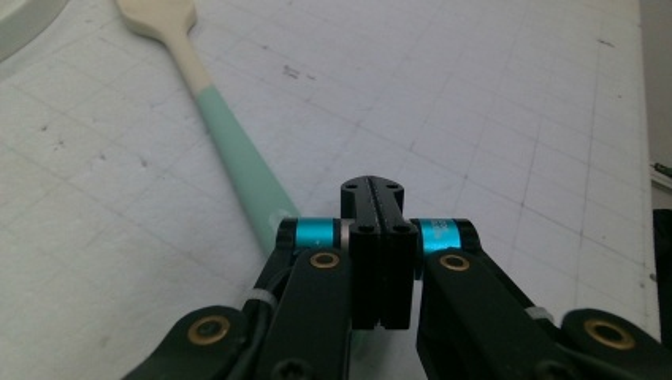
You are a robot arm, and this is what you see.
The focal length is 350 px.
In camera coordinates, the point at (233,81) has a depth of 15 cm.
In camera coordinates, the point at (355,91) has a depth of 16 cm.
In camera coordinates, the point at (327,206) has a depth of 12 cm.
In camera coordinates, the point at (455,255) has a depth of 7 cm.
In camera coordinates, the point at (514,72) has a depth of 18 cm.
